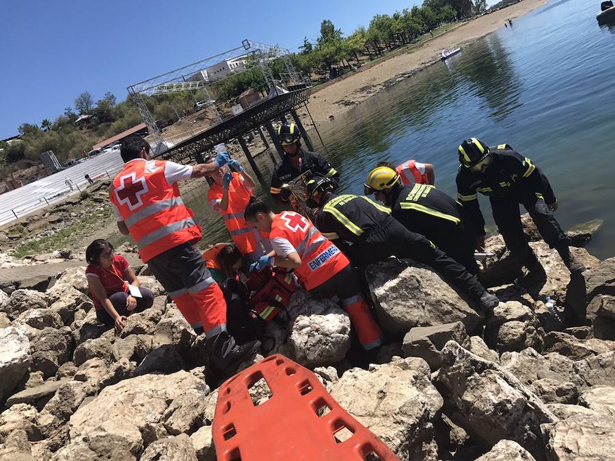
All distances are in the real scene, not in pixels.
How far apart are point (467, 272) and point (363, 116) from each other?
120 feet

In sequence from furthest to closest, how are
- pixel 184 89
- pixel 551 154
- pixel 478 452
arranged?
1. pixel 184 89
2. pixel 551 154
3. pixel 478 452

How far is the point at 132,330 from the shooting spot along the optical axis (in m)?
5.38

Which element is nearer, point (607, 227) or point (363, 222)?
point (363, 222)

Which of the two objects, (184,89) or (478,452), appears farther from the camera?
(184,89)

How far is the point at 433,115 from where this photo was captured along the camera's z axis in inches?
978

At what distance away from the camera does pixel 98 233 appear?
86.3ft

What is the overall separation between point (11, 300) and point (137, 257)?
180 inches

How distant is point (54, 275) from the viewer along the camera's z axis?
986 centimetres

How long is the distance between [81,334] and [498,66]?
109ft

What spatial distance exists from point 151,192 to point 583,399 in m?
3.99

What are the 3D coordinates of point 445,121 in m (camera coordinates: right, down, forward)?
(6.96, -5.49, 21.45)

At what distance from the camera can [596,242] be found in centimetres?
662

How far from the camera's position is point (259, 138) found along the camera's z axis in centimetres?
5381

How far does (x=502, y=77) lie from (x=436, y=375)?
2703 cm

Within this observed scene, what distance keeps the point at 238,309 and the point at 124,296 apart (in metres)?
2.43

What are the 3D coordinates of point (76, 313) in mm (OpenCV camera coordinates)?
(-3917, 1416, 7207)

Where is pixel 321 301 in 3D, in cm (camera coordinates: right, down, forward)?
(15, 75, 448)

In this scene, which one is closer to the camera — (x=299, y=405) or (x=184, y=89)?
(x=299, y=405)

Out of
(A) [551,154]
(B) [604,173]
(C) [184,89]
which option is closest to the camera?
(B) [604,173]

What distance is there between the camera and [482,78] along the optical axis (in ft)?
96.4

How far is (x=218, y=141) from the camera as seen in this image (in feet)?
106

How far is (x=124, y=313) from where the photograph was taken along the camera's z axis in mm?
6207
